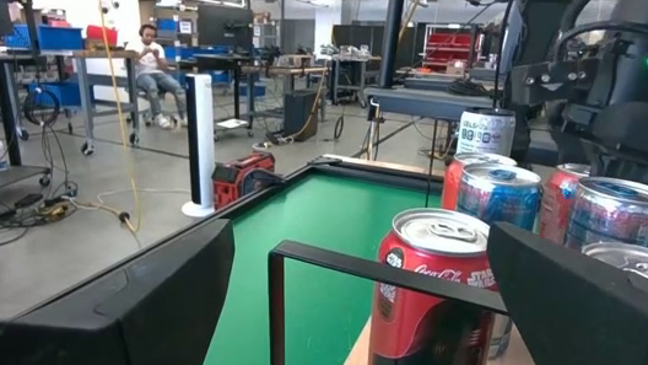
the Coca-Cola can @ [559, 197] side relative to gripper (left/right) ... Right.
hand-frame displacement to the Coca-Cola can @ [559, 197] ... 14.4 cm to the right, 5.2 cm down, 14.4 cm forward.
